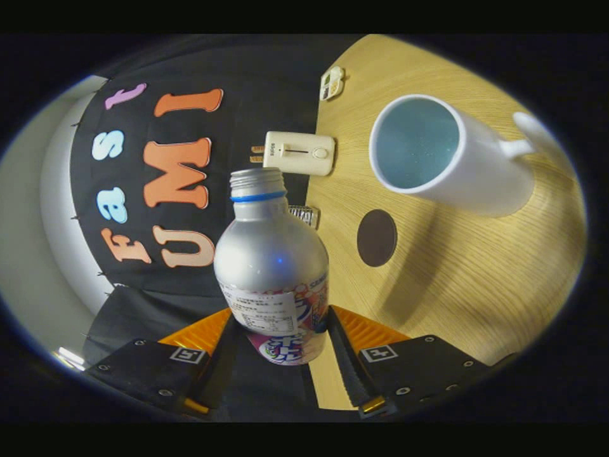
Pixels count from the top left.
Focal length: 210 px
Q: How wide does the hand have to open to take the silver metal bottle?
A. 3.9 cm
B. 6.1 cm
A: B. 6.1 cm
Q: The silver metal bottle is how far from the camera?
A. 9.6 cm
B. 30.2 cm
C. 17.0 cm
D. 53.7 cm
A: A. 9.6 cm
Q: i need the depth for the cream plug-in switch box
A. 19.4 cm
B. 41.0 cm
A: B. 41.0 cm
